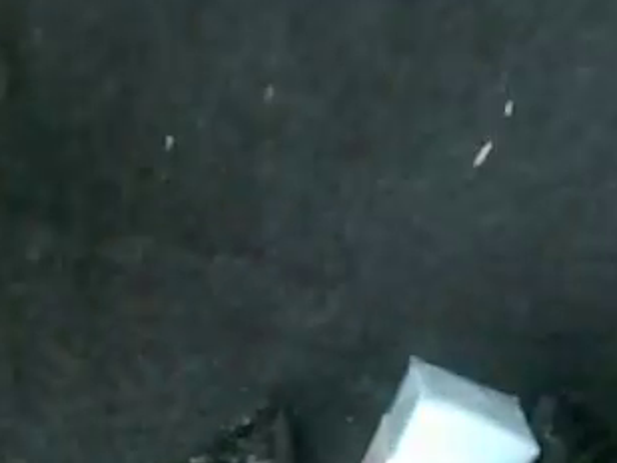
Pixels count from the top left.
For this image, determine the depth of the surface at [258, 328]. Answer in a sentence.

Along the camera's viewing axis, the surface at [258, 328] is 0.118 meters out.

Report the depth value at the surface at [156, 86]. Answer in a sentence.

The distance between the camera and the surface at [156, 86] comes out to 0.110 meters.

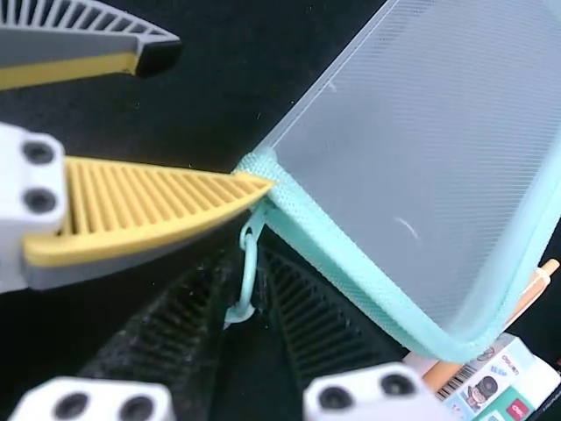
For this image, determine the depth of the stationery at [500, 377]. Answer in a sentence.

Along the camera's viewing axis, the stationery at [500, 377] is 0.217 meters out.

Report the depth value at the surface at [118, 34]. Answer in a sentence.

The distance between the camera and the surface at [118, 34] comes out to 0.127 meters.

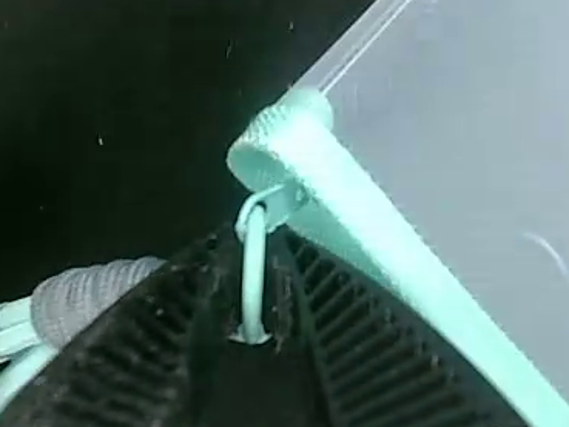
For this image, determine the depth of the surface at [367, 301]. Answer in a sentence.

Along the camera's viewing axis, the surface at [367, 301] is 0.111 meters out.

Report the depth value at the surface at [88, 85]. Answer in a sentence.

The distance between the camera and the surface at [88, 85] comes out to 0.194 meters.

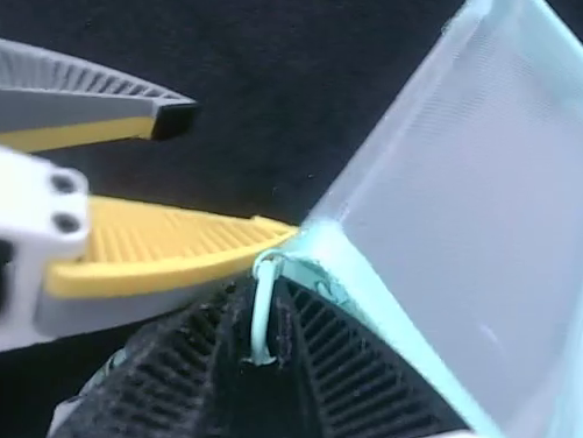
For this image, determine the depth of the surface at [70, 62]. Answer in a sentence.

Along the camera's viewing axis, the surface at [70, 62] is 0.159 meters out.

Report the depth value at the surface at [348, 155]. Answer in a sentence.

The distance between the camera and the surface at [348, 155] comes out to 0.256 meters.

